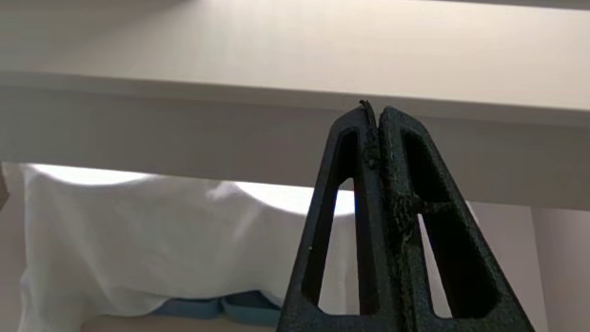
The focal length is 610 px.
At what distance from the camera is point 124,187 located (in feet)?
2.227

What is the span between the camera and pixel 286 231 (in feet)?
2.132

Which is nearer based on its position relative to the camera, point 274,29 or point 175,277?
point 274,29

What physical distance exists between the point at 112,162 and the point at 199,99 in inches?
4.18

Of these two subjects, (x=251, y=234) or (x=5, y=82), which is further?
(x=251, y=234)

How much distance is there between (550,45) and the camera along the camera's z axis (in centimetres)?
40.4

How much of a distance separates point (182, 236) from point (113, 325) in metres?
0.203

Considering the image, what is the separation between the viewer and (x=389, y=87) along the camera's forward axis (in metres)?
0.380

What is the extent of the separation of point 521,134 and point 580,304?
1.277 ft

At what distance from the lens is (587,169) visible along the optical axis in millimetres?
403

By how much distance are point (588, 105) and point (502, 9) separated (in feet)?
0.353

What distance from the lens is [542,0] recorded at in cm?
44.0

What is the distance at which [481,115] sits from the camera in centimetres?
37.4

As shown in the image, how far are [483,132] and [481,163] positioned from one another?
2.9 centimetres

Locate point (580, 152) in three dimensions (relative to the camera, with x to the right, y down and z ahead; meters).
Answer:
(0.185, -0.009, 0.391)

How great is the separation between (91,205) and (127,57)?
332 millimetres

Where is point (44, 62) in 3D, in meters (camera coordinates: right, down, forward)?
(-0.161, -0.067, 0.407)

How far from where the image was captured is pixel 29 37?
16.73 inches

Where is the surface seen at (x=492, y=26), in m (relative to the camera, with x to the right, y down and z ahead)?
(0.136, -0.097, 0.420)

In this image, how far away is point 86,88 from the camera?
0.406m
